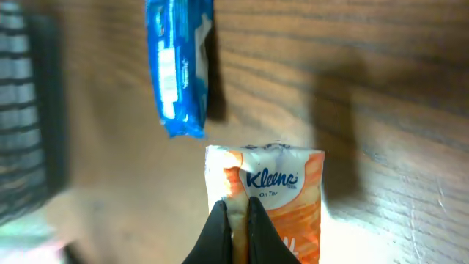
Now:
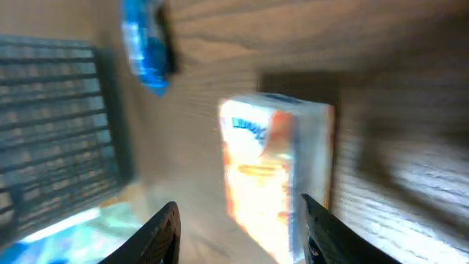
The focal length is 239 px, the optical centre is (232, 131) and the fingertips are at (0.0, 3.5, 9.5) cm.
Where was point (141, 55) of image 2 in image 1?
[177, 95]
